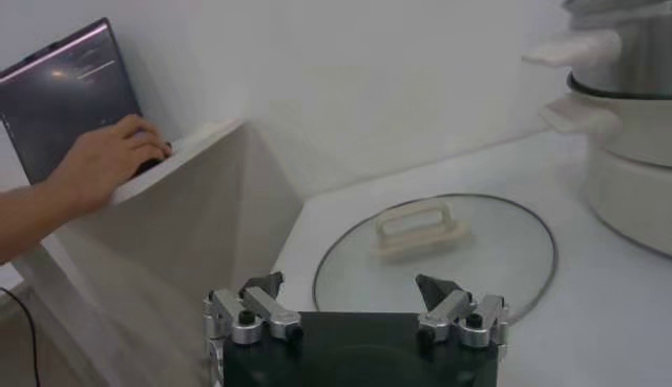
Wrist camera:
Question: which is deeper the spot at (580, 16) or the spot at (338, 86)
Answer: The spot at (338, 86)

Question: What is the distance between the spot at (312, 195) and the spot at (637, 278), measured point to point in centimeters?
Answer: Approx. 54.0 cm

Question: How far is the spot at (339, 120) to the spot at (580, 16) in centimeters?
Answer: Approx. 41.6 cm

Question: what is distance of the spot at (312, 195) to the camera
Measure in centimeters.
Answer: Approx. 72.9 cm

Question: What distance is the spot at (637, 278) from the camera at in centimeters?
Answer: Approx. 29.1 cm

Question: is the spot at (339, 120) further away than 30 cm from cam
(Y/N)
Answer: Y

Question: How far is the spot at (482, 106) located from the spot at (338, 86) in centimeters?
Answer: Approx. 25.6 cm

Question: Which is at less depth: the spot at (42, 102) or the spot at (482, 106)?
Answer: The spot at (482, 106)

